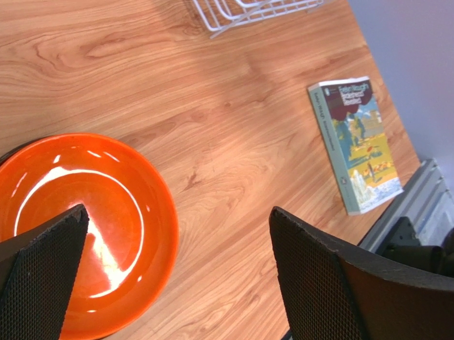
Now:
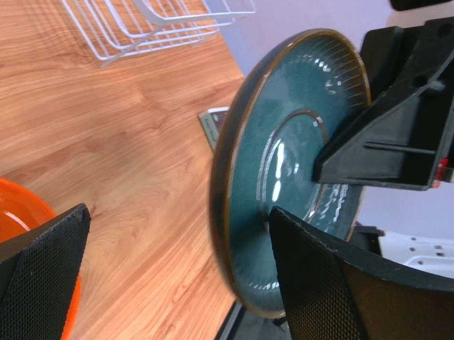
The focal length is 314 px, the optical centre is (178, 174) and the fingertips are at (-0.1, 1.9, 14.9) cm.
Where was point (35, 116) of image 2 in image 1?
[149, 86]
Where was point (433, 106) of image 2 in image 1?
out of view
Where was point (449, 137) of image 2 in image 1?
out of view
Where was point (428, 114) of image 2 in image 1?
out of view
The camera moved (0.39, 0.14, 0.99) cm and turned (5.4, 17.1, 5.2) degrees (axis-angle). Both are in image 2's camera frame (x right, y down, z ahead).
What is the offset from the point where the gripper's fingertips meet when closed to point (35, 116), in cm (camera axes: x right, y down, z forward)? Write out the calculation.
In image 1: (149, 86)
Lens distortion: small
Without the rotation = (149, 86) rotated by (-5.4, -17.1, -5.2) degrees = (43, 119)
Disparity in x = 43 - 35 = 8 px, too small to triangulate
Depth by eye ≈ 29.4 cm
Right of the camera = (x - centre x) · depth / focal length = (35 - 178) · 29.4 / 314 = -13.4 cm
Down from the camera = (y - centre y) · depth / focal length = (116 - 174) · 29.4 / 314 = -5.4 cm
From the fingertips = (right, down, depth) - fingertips = (-13.4, -5.4, 29.4) - (-0.1, 1.9, 14.9) = (-13.3, -7.3, 14.5) cm
Would closing now pinch that exact spot? no
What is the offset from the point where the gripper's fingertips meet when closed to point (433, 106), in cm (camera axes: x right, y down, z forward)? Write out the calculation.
In image 1: out of view, so can't triangulate
Depth by eye ≈ 18.3 cm
Right of the camera = (x - centre x) · depth / focal length = (433 - 178) · 18.3 / 314 = 14.9 cm
Down from the camera = (y - centre y) · depth / focal length = (106 - 174) · 18.3 / 314 = -4.0 cm
From the fingertips = (right, down, depth) - fingertips = (14.9, -4.0, 18.3) - (-0.1, 1.9, 14.9) = (15.0, -5.9, 3.4) cm
Would closing now pinch that exact spot? no
